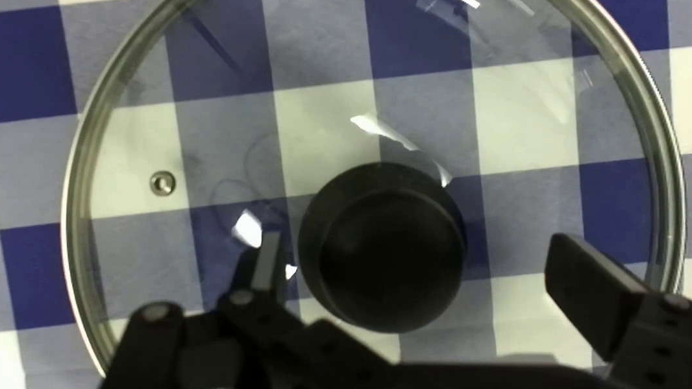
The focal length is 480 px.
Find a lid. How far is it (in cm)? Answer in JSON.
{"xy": [398, 111], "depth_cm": 19.7}
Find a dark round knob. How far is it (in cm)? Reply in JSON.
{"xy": [380, 233], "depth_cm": 14.1}
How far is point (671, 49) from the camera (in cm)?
19.4
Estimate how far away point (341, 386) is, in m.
0.082
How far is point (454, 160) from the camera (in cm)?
19.8
